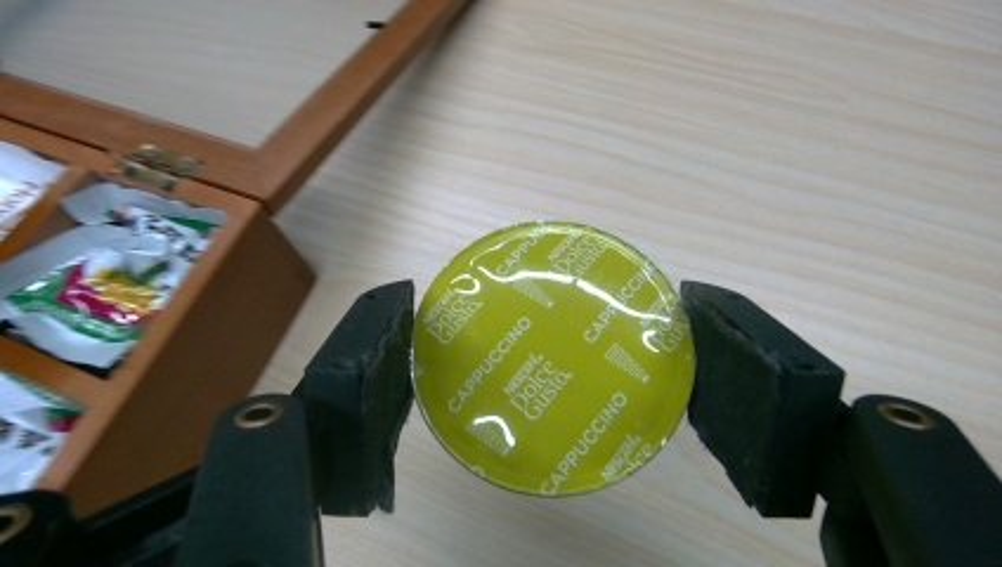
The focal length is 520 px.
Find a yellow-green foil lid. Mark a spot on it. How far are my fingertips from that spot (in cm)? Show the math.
Where the fingertips would meet: at (540, 313), depth ~ 11.2 cm
Yellow-green foil lid: at (554, 360), depth ~ 8.0 cm
Forward = object depth - fingertip depth = 8.0 - 11.2 = -3.2 cm
Right of the fingertips ~ 0.0 cm
Down from the fingertips ~ 0.6 cm
Total distance = sqrt(forward**2 + right**2 + down**2) = sqrt((-3.2)**2 + 0.0**2 + 0.6**2) = 3.3 cm
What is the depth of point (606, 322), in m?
0.081
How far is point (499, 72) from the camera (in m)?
0.250
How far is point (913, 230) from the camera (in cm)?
20.0
